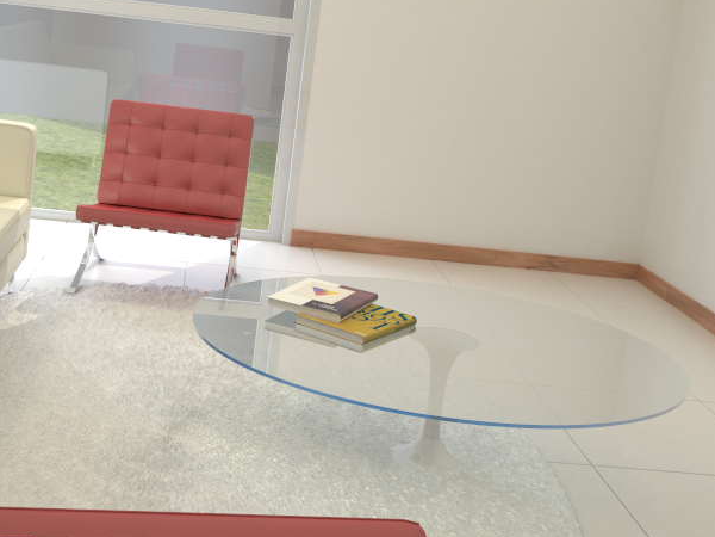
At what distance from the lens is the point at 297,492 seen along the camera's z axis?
3.11m

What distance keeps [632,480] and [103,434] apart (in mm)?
1687

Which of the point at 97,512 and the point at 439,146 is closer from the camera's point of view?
the point at 97,512

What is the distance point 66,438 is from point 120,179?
78.4 inches

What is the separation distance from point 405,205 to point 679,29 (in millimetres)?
1857

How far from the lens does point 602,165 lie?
6170 mm

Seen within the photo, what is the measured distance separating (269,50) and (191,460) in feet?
10.4

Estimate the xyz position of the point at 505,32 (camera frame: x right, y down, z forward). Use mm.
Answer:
(840, -1326, 5897)

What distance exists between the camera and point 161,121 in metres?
4.97

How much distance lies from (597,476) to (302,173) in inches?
115

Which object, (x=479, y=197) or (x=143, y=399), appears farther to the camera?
(x=479, y=197)

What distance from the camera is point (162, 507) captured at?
2.91m

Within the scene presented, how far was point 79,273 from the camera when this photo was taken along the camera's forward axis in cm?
473

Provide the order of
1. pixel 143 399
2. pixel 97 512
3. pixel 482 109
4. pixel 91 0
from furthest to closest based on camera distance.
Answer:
pixel 482 109 > pixel 91 0 > pixel 143 399 > pixel 97 512

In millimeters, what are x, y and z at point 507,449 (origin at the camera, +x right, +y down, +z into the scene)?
(491, 590, 3614)

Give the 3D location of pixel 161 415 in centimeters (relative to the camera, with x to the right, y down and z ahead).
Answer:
(-64, 47, 348)

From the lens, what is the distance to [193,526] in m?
1.19

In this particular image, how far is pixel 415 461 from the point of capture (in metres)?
3.40

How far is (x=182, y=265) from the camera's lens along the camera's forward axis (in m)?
5.33

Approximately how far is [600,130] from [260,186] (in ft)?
6.51

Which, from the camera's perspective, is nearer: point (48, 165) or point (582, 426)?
point (582, 426)

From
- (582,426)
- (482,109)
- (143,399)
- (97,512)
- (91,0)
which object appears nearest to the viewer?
(97,512)

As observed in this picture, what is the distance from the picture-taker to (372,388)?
2.85m
